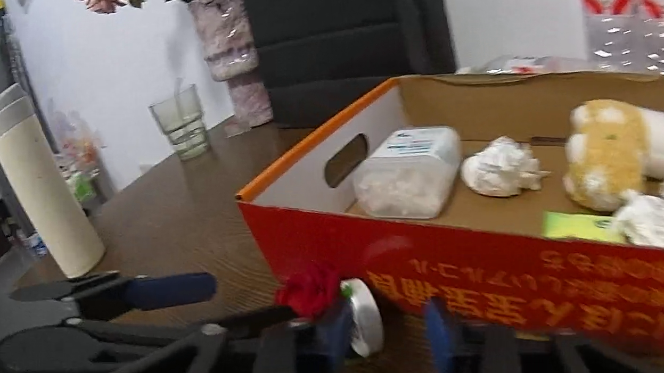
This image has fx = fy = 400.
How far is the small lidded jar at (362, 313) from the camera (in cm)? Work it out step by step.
Physical span ≈ 3.8 cm
Endpoints: (357, 279), (370, 356)
Span in pixels = √((370 - 357)² + (356 - 279)²) = 78 px
Depth = focal length × physical span / span in pixels = 400 × 3.8 / 78 = 19.5 cm
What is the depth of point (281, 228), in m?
0.221
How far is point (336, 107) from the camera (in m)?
0.501
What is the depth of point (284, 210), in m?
0.208
